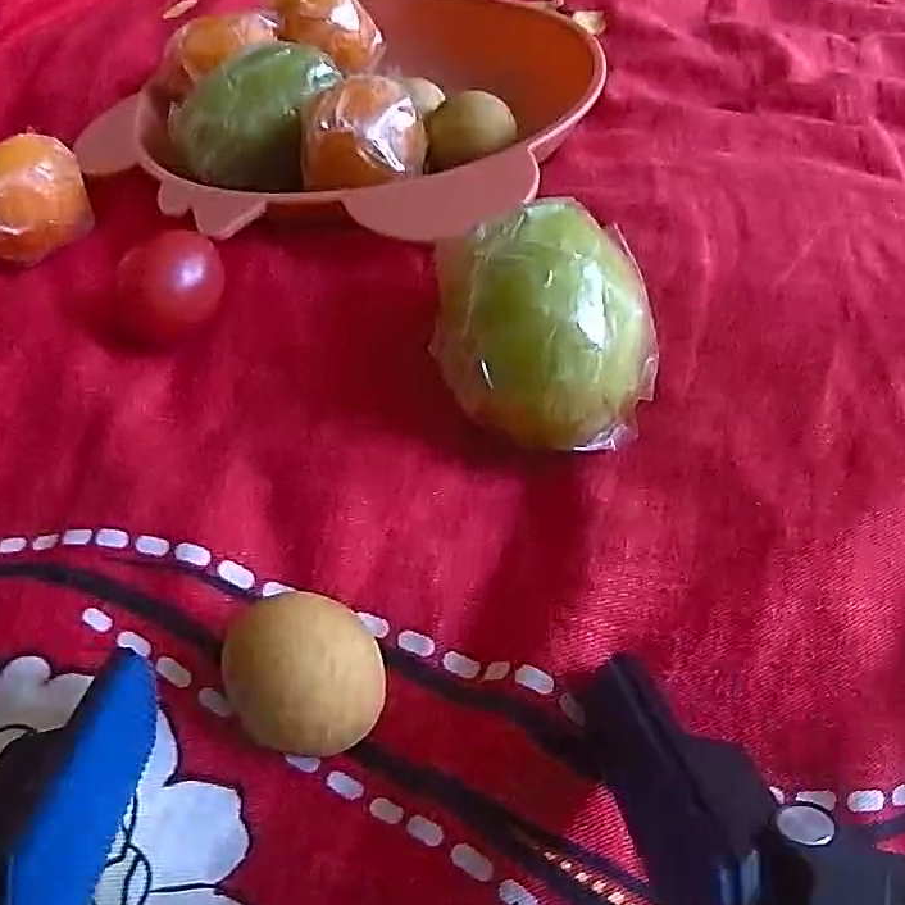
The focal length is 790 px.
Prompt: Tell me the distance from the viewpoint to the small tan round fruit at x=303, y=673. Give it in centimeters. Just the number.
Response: 11.5

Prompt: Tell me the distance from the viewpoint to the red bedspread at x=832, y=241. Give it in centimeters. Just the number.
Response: 16.2

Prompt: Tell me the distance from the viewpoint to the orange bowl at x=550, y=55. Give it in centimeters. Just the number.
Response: 22.1

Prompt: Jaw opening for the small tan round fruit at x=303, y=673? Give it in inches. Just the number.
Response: 1.0

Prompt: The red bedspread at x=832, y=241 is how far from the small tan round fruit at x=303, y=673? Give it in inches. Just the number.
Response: 6.1

